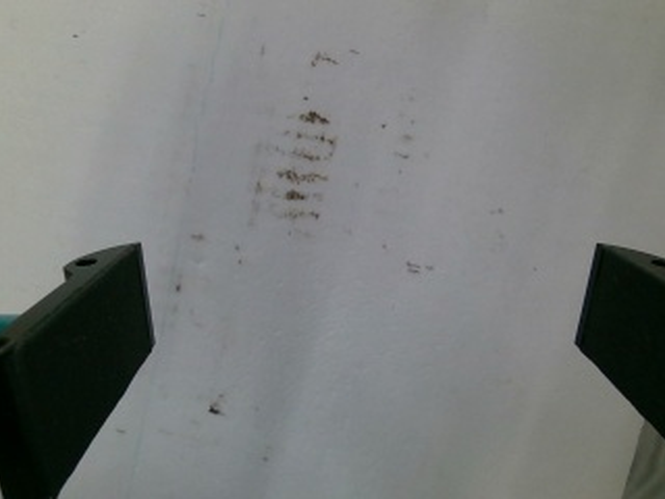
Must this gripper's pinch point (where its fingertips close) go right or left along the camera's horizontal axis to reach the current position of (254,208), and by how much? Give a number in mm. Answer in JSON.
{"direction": "left", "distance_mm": 52}

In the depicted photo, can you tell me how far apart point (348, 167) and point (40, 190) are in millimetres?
176

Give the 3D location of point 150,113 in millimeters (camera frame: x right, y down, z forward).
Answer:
(-103, -77, 253)

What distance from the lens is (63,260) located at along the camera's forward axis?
0.257 m

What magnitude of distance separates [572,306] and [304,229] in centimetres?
16.6

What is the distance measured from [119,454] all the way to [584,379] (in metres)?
0.283

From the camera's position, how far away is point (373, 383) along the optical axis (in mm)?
268

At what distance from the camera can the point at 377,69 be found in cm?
25.6

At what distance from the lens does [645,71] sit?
0.263m

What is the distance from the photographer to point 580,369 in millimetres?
273

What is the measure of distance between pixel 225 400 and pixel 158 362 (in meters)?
0.045

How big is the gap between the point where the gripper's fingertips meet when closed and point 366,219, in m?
0.150

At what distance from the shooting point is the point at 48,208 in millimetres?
254

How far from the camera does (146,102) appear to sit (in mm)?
252

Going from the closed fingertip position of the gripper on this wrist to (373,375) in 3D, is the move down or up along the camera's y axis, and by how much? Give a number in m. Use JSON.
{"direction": "down", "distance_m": 0.067}

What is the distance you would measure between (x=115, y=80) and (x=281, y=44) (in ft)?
0.315

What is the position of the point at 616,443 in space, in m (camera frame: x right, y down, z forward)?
(0.174, 0.119, 0.277)

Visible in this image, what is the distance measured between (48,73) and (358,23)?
0.177m

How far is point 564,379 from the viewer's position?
27.3 centimetres

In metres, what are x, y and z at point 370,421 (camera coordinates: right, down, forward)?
(0.023, 0.102, 0.270)

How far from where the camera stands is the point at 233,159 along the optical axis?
0.841 feet

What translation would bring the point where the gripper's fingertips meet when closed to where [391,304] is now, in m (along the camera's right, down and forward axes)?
(0.027, 0.025, 0.152)
